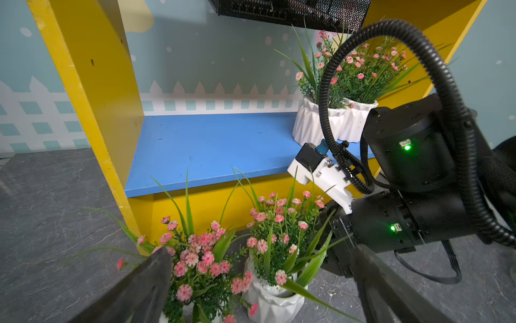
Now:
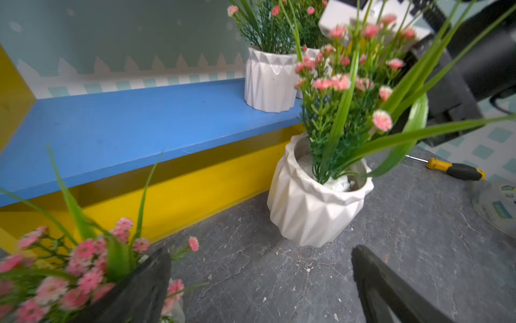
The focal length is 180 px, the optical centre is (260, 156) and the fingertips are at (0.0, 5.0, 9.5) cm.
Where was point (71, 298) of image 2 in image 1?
[201, 266]
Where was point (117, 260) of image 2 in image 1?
[221, 249]
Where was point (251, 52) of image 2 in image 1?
[306, 102]
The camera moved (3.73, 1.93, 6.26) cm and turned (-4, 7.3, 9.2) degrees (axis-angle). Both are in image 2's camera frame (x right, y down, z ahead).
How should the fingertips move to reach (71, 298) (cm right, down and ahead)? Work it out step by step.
Same point in image 1: (201, 266)
Lens distortion: small
With the camera's turn undone = (201, 266) rotated by (4, -7.3, -9.2) degrees = (195, 264)
Parallax in x = 195 - 71 = 124 px
Pixels from centre = 195 - 260 = -65 px
Depth = (focal length * move right - pixels from centre * move ahead) / parallax = (180 * 3.73 - (-65) * 6.26) / 124 = (671.4 - (-406.9)) / 124 = 1078.3 / 124 = 8.7 cm
Right of the camera ≈ -9.1 cm
Down from the camera ≈ 6.4 cm
Offset = (right, down, depth) - fingertips = (-9.1, 6.4, 8.7) - (0.0, 5.0, 9.5) = (-9.1, 1.4, -0.8) cm
Between the fingers? no
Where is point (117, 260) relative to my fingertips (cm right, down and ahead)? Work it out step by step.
Same point in image 1: (221, 249)
Lens distortion: small
With the camera's turn undone = (221, 249) rotated by (4, -7.3, -9.2) degrees = (213, 243)
Parallax in x = 213 - 117 = 96 px
Pixels from centre = 213 - 260 = -47 px
Depth = (focal length * move right - pixels from centre * move ahead) / parallax = (180 * 3.73 - (-47) * 6.26) / 96 = (671.4 - (-294.22)) / 96 = 965.62 / 96 = 10.1 cm
Right of the camera ≈ -8.0 cm
Down from the camera ≈ 5.4 cm
Offset = (right, down, depth) - fingertips = (-8.0, 5.4, 10.1) - (0.0, 5.0, 9.5) = (-8.0, 0.4, 0.6) cm
Between the fingers? no
